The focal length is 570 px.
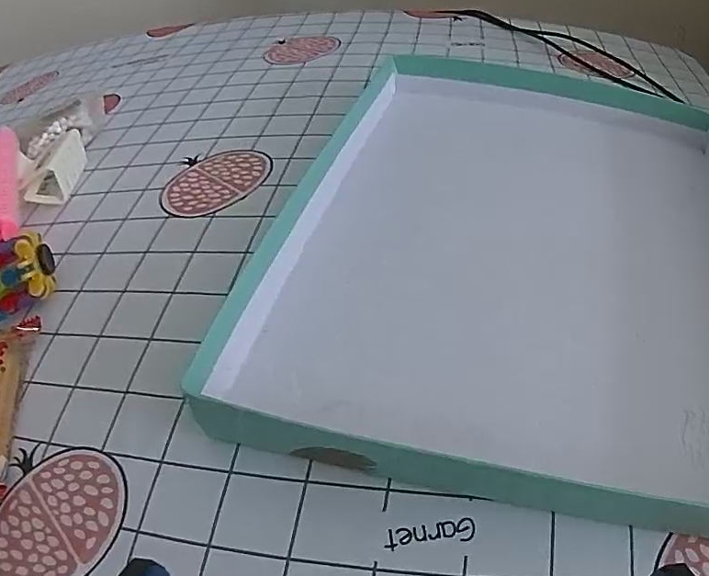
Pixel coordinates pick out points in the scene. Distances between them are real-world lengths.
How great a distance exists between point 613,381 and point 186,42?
20.77 inches

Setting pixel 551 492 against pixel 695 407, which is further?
pixel 695 407

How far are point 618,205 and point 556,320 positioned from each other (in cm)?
10.1

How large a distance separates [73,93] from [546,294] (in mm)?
487

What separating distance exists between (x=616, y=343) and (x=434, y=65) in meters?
0.241

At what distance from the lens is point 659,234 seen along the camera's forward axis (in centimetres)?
27.0

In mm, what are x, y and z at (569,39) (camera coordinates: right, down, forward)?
(191, -241, 465)

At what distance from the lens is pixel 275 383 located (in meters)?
0.220

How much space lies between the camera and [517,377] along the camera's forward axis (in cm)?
21.3

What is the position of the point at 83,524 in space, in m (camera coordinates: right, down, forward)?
(-0.106, 0.084, 0.184)

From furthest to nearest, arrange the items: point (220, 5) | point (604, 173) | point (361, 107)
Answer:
point (220, 5) → point (361, 107) → point (604, 173)

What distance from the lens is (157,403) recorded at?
0.221m

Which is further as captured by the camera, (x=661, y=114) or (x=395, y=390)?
(x=661, y=114)

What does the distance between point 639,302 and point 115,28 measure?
739 mm

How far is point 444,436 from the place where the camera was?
0.198m

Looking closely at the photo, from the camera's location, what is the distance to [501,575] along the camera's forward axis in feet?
0.527

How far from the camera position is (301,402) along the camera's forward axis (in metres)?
0.213

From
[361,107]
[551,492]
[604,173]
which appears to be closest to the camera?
[551,492]

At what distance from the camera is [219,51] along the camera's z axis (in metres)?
0.506

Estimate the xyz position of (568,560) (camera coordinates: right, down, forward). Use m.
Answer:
(0.071, 0.089, 0.161)

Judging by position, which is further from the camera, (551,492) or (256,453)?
(256,453)

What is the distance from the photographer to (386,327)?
0.775 feet

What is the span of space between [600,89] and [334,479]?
0.313 m
